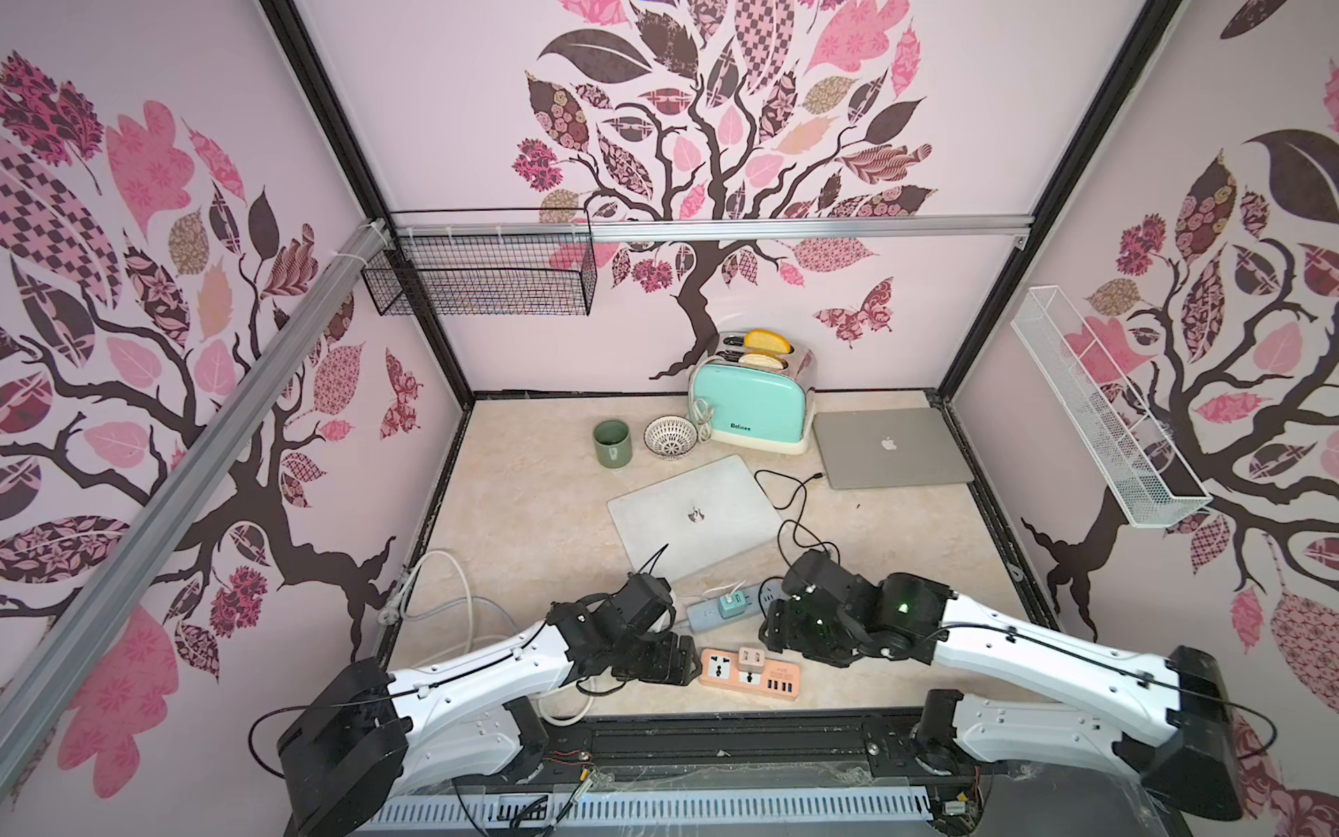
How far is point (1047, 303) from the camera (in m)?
0.928
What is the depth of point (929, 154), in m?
0.863
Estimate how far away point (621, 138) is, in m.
0.841
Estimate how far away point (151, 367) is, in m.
0.535
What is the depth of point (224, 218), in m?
0.622
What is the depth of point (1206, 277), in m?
0.655
